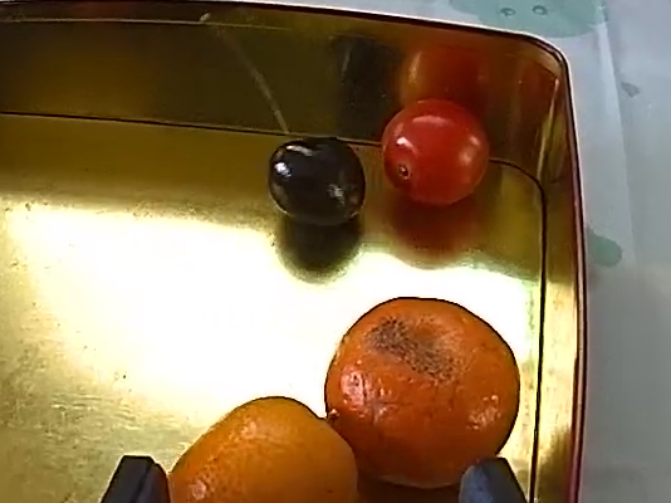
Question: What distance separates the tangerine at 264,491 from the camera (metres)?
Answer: Somewhere near 0.139 metres.

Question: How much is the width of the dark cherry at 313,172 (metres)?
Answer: I'd put it at 0.027 metres.

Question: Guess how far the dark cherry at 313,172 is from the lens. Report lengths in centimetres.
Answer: 21.1 centimetres, roughly.

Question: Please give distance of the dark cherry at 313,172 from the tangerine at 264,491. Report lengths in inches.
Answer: Somewhere around 3.9 inches.

